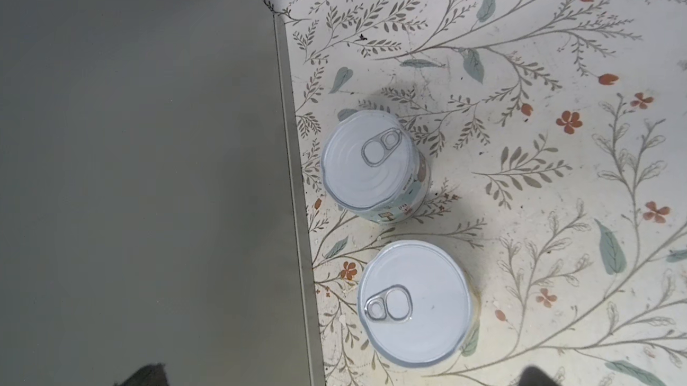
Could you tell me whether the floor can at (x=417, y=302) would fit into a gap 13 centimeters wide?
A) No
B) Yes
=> B
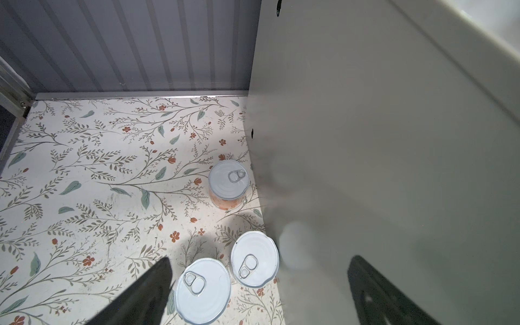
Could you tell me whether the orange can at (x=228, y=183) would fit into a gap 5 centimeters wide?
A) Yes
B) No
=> B
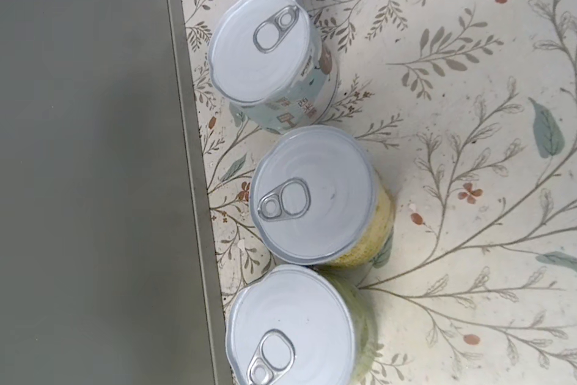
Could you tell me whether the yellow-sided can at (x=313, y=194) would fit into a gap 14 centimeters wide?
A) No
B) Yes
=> B
